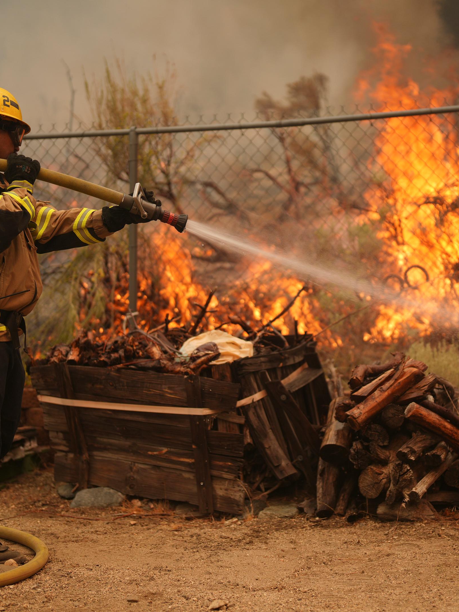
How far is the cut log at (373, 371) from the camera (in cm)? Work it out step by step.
Endpoints: (349, 386), (404, 353)
True size ~ 44.1 cm
Apparent size = sqrt((404 - 349)**2 + (386 - 353)**2) = 64 px
Focal length ~ 690 px
Distance from the camera = focal length * true size / apparent size = 690 * 44.1 / 64 = 475.5 cm
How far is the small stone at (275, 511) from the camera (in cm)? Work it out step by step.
Endpoints: (258, 513), (298, 510)
True size ~ 26.8 cm
Apparent size = sqrt((298 - 258)**2 + (513 - 510)**2) = 40 px
Distance from the camera = focal length * true size / apparent size = 690 * 26.8 / 40 = 462.3 cm
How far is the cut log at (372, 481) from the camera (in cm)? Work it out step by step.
Endpoints: (374, 464), (374, 498)
True size ~ 22.1 cm
Apparent size = 498 - 464 = 34 px
Distance from the camera = focal length * true size / apparent size = 690 * 22.1 / 34 = 448.5 cm
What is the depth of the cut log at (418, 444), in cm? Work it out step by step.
Endpoints: (399, 459), (431, 433)
True size ~ 25.9 cm
Apparent size = sqrt((431 - 399)**2 + (459 - 433)**2) = 41 px
Distance from the camera = focal length * true size / apparent size = 690 * 25.9 / 41 = 435.9 cm
